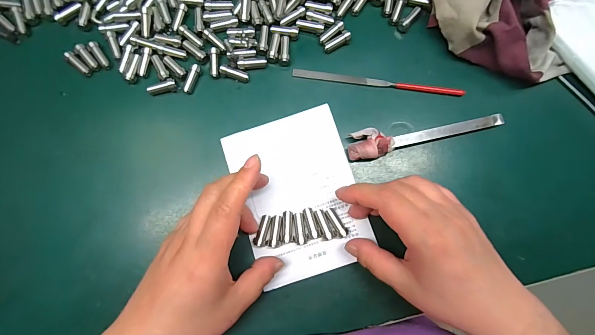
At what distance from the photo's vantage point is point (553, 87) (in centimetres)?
29.2

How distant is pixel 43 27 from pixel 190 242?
0.271 meters

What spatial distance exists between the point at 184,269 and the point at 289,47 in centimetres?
21.4

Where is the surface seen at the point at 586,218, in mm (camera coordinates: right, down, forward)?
(253, 45, 279)

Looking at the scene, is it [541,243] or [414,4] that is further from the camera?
[414,4]

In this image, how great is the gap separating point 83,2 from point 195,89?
5.36 inches

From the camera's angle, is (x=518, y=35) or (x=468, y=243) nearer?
(x=468, y=243)

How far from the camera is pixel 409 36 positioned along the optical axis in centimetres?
30.6

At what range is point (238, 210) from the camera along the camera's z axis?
0.212m

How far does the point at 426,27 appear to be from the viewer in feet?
0.998

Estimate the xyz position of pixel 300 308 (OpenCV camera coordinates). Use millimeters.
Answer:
(2, 120, 270)

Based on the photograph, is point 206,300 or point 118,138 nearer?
point 206,300

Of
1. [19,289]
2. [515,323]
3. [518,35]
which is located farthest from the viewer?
[19,289]

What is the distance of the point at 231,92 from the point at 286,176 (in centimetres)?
9.6

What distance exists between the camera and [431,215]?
214 millimetres

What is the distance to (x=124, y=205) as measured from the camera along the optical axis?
296 mm

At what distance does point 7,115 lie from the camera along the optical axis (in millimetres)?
298

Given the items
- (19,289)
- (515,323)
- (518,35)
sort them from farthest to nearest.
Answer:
1. (19,289)
2. (518,35)
3. (515,323)

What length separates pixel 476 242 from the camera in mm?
214

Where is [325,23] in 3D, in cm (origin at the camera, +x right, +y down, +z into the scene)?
(2.6, -13.4, 29.8)

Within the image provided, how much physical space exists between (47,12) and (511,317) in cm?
46.0

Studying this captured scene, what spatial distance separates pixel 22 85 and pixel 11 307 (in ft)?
0.665

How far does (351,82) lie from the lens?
11.61 inches
